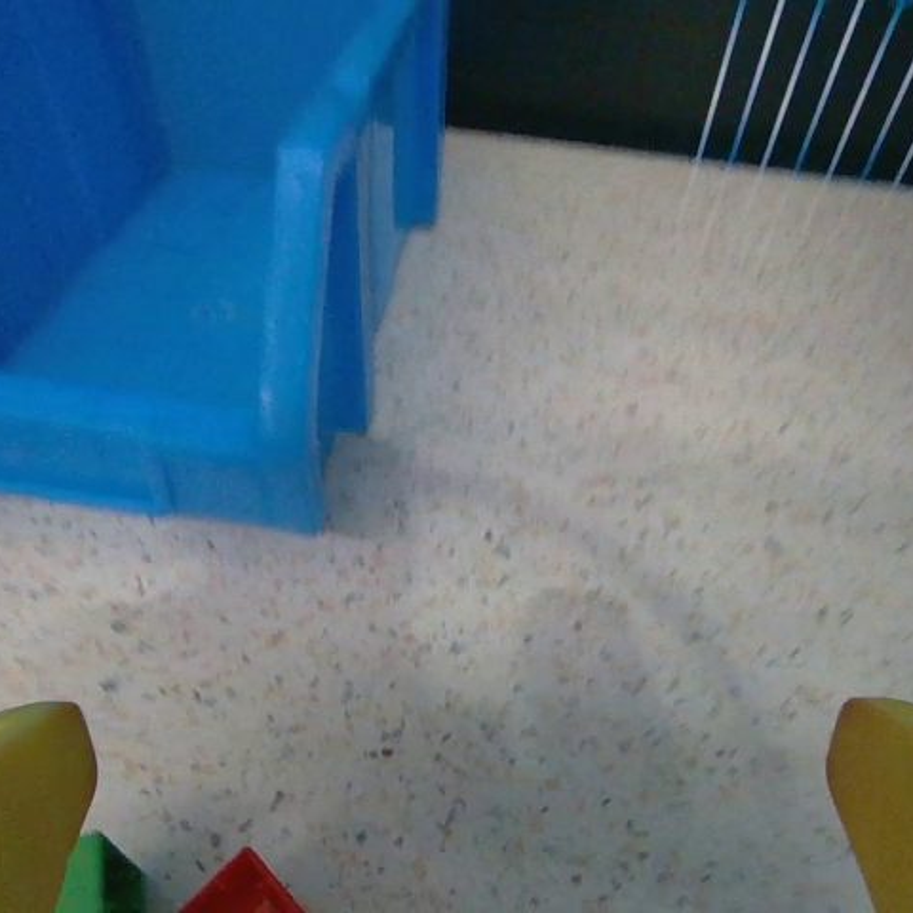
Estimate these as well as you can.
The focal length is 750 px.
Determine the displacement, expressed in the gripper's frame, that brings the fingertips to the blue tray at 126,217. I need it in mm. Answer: left by 147 mm, up by 25 mm, forward by 277 mm
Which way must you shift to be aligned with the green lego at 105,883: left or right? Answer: left
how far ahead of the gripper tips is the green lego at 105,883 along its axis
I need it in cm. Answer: 2.2 cm
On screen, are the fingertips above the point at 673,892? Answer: yep
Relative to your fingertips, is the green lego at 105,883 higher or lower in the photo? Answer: lower
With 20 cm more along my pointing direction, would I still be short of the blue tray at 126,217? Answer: yep
